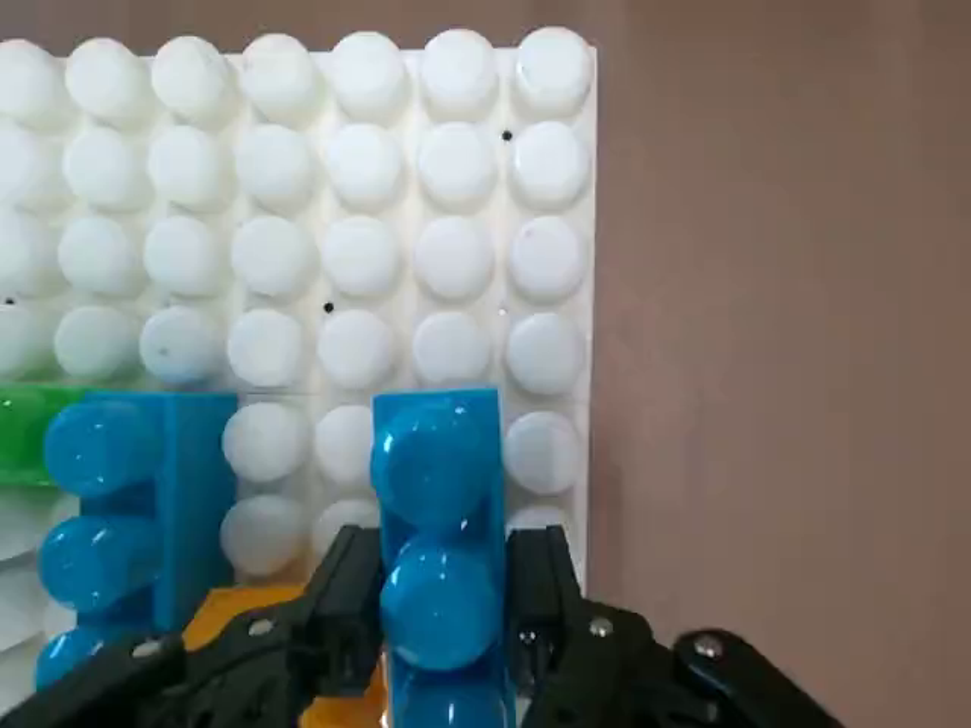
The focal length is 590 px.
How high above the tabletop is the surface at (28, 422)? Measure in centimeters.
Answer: About 6.9 cm.
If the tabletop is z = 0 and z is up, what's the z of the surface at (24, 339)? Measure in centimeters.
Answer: About 3.3 cm.
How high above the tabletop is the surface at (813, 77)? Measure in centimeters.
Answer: About 0.0 cm.
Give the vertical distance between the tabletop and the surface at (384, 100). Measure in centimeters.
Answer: About 3.5 cm.
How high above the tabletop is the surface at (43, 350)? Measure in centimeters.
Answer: About 3.1 cm.
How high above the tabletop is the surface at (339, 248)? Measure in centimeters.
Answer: About 3.5 cm.
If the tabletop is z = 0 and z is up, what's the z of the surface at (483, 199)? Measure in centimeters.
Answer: About 3.1 cm.
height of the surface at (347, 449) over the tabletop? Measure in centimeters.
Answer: About 3.6 cm.
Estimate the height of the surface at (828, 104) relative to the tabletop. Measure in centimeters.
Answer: About 0.0 cm.
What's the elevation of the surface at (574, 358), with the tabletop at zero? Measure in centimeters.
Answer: About 3.7 cm.
